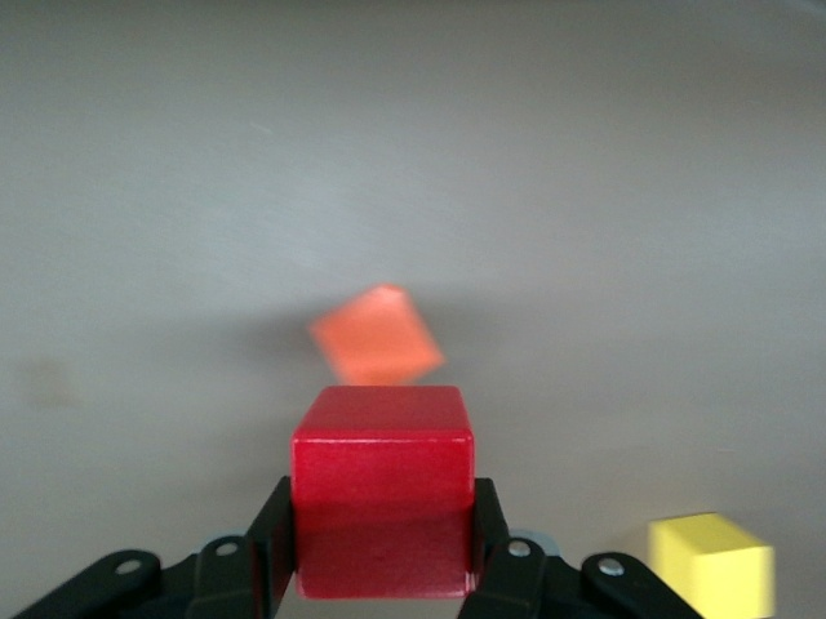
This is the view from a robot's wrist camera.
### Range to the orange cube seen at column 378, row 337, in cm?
27.3 centimetres

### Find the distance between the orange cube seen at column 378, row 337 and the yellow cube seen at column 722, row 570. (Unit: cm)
27.6 centimetres

